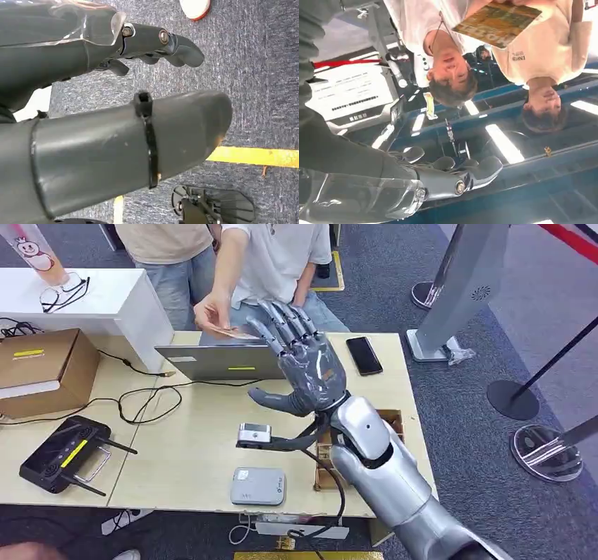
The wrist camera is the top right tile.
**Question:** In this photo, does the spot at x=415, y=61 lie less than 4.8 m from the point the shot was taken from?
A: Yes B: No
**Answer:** A

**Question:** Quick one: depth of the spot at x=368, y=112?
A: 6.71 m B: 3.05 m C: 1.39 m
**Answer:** A

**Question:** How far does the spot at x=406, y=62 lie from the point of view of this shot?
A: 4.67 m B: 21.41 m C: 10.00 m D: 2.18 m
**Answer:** D

